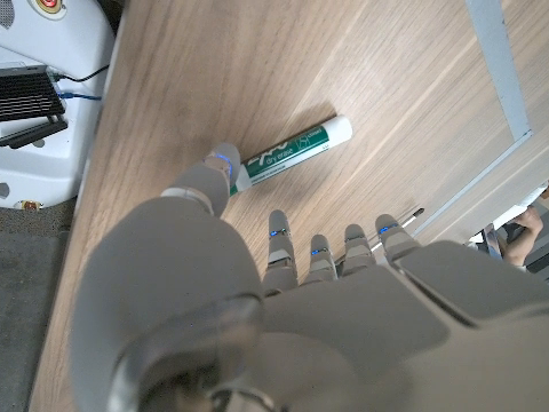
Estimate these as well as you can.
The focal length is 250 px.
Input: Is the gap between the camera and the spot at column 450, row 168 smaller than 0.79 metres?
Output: Yes
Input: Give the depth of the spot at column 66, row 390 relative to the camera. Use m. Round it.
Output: 0.31 metres
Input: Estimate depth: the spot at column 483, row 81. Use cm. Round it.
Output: 25 centimetres
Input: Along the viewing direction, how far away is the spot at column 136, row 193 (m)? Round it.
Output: 0.17 metres
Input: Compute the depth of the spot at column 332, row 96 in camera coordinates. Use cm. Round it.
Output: 19 centimetres
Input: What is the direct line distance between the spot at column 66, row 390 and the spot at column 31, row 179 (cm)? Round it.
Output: 55 centimetres
